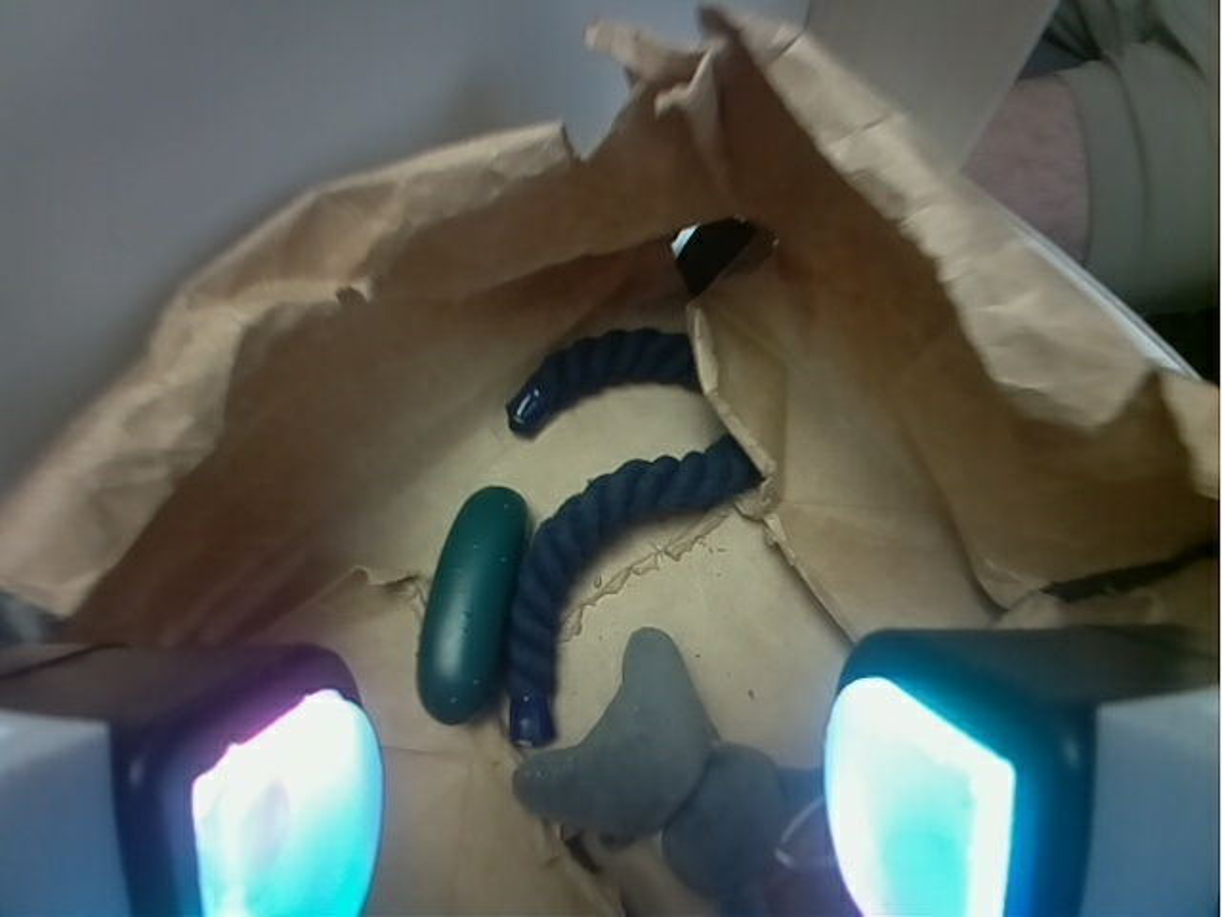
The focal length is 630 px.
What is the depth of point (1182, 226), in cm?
31.3
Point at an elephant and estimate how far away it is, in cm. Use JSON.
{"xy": [659, 763], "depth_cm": 15.6}
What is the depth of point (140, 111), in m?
0.114
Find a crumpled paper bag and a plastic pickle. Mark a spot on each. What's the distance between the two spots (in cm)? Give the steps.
Crumpled paper bag: pixel (898, 400), depth ≈ 18.8 cm
Plastic pickle: pixel (472, 604), depth ≈ 18.1 cm
Offset across the image ≈ 14.1 cm
Depth offset = 18.8 − 18.1 = 0.7 cm
Straight-line distance = √(offset across the image² + depth offset²) = √(14.1² + 0.7²) = 14.1 cm
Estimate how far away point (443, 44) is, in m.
0.143
